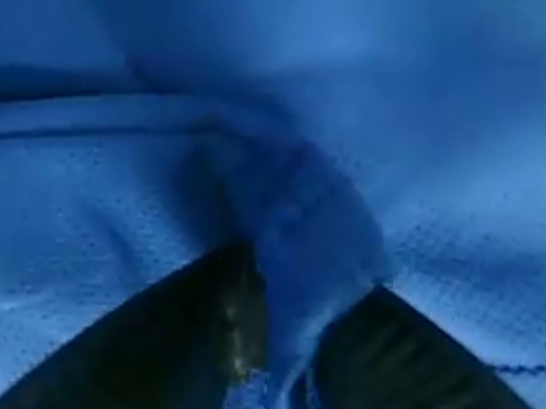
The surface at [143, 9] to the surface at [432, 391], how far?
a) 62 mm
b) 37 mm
a
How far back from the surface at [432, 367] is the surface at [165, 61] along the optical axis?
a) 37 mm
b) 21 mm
b
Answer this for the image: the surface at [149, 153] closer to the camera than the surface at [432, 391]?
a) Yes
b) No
b
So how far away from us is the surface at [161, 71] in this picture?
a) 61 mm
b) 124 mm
b
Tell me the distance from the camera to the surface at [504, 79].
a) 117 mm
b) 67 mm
a
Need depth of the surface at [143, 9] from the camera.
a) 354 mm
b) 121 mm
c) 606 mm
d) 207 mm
b
